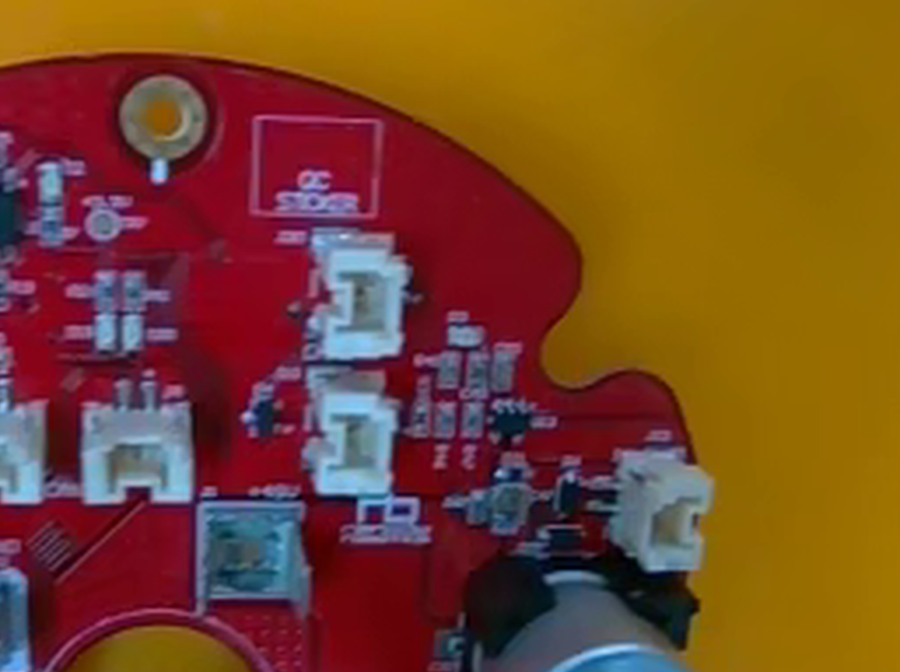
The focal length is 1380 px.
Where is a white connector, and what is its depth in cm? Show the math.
Location: (656, 512)
Endpoints: (655, 572), (667, 454)
Apparent span = sqrt((667 - 655)^2 + (572 - 454)^2) = 119 px
Physical span: about 1.0 cm
Depth = focal length * physical span / apparent span = 1380 * 1.0 / 119 = 11.6 cm
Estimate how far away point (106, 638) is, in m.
0.118
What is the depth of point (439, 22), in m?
0.117
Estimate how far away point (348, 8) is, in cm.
11.5
